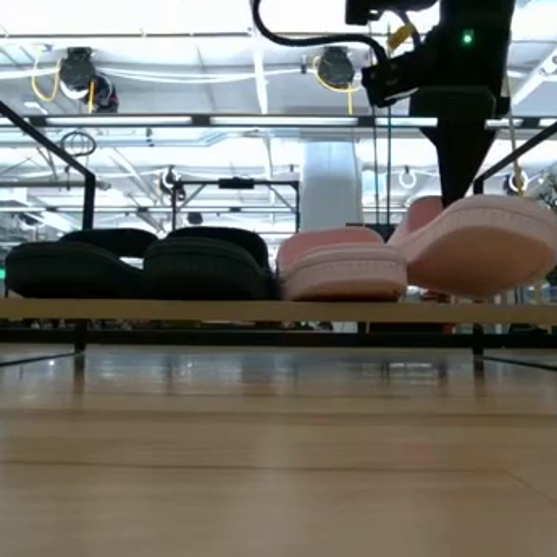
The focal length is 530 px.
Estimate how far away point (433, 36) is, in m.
0.414
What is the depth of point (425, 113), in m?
0.363
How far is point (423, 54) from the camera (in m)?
0.419
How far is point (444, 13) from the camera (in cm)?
40.9
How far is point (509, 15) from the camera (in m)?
0.398
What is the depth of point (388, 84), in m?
0.431
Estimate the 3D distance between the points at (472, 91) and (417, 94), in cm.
3.6
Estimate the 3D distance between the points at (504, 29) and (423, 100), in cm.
9.7
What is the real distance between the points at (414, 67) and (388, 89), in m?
0.027
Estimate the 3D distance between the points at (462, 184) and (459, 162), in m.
0.020
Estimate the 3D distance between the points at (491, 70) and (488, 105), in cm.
7.7
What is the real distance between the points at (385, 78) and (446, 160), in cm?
8.5
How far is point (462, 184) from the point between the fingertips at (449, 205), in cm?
2.4
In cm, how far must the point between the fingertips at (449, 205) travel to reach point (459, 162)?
4.2
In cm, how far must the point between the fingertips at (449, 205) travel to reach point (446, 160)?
4.2
